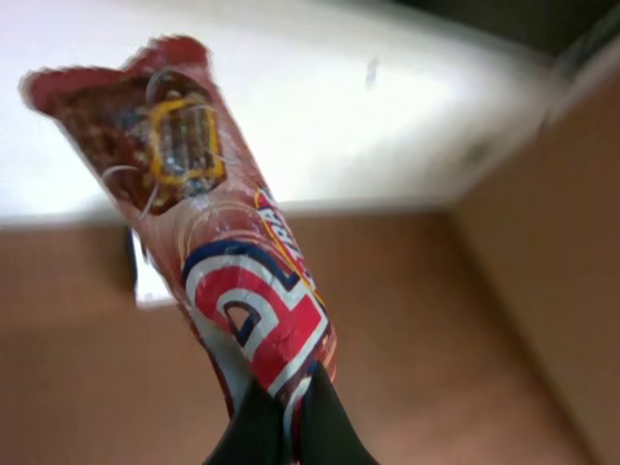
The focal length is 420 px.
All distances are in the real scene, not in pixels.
distance between the spot at <348, 288> and the spot at <488, 234> - 18.6 in.
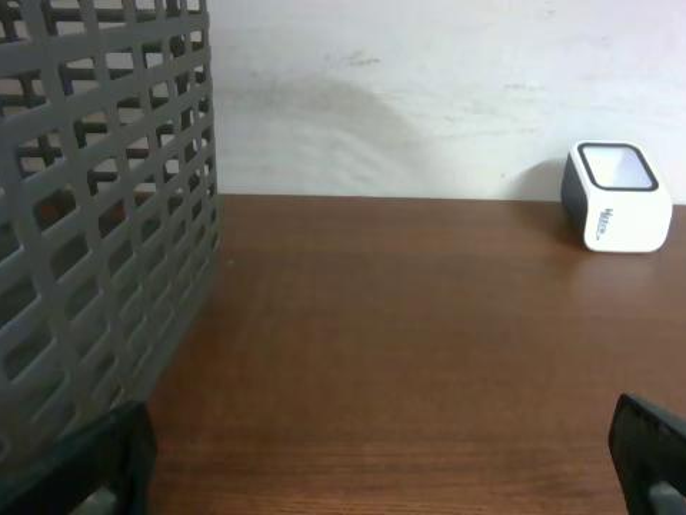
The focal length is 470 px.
distance between the spot at <69, 59> and the spot at <685, 435> - 9.6 in.
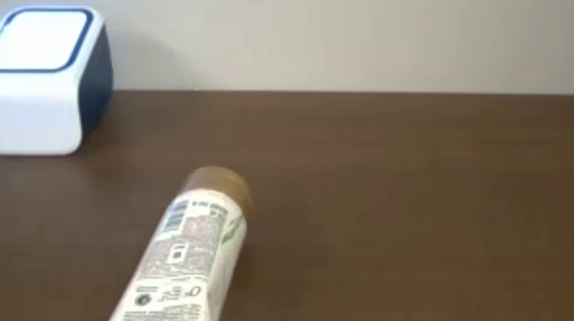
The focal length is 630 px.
distance between the spot at <399, 2> and the spot at <149, 150> - 10.5 in.
